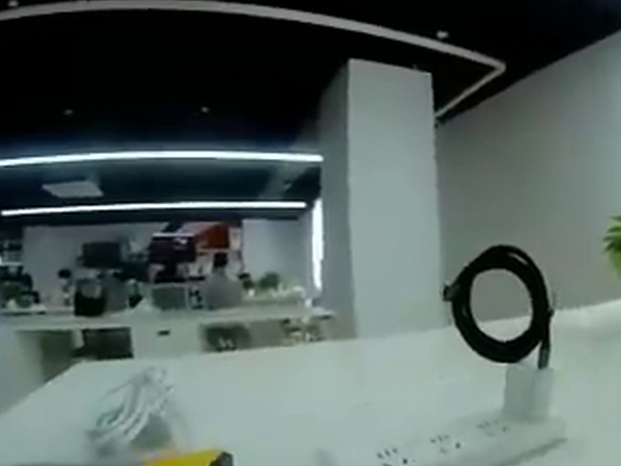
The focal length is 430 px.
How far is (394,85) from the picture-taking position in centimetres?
309.4

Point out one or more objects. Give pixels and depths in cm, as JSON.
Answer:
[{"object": "white charger", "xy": [527, 392], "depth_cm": 29.2}, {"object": "white power strip", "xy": [442, 456], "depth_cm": 26.5}]

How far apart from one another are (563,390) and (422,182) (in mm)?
2705

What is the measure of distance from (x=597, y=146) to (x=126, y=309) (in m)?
3.512

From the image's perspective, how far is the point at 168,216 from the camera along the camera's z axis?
17.460 feet

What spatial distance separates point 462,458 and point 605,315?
103.9 cm

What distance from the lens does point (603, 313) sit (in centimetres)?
103.5

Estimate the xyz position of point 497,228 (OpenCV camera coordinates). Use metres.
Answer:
(1.568, -0.042, 3.372)

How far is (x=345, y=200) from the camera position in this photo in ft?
9.670

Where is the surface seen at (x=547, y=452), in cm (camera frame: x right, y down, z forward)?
(17.9, 18.1, 27.2)

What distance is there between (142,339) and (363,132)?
198.5 centimetres

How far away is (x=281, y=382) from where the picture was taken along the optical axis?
2.157 ft

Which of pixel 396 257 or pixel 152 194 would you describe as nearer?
pixel 396 257

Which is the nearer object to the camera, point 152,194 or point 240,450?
point 240,450

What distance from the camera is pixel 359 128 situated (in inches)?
117.08

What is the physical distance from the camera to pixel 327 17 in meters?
2.693

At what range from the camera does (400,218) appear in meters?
2.940

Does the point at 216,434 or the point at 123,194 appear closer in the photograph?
the point at 216,434
